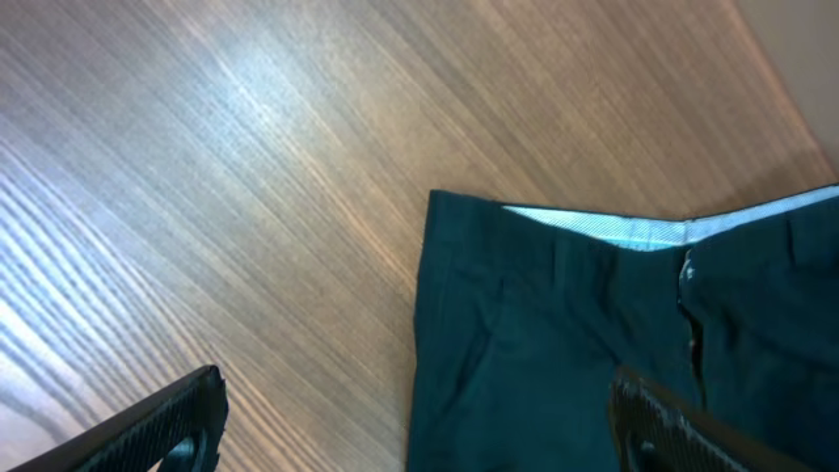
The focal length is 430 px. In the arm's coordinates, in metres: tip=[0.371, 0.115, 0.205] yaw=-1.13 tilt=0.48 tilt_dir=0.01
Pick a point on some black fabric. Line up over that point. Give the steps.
Black fabric: at (548, 306)
Where the gripper would land: (353, 276)
Gap right in the picture ≈ 0.153 m
Gap up in the picture ≈ -0.025 m
Picture right, in the arm's axes = (cos(yaw), sin(yaw)) = (cos(-1.13), sin(-1.13)) = (0.427, -0.904)
Picture up, in the arm's axes = (-sin(yaw), cos(yaw)) = (0.904, 0.427)
Move = gap right * picture right + gap up * picture up = 0.153 * (0.427, -0.904) + (-0.025) * (0.904, 0.427) = (0.043, -0.149) m
Target = tip + move = (0.371, 0.115) + (0.043, -0.149) = (0.414, -0.034) m
Distance to move = sqrt(0.043^2 + (-0.149)^2) = 0.155 m
Already lined up (within 0.02 m)? 0.155 >= 0.02, so no
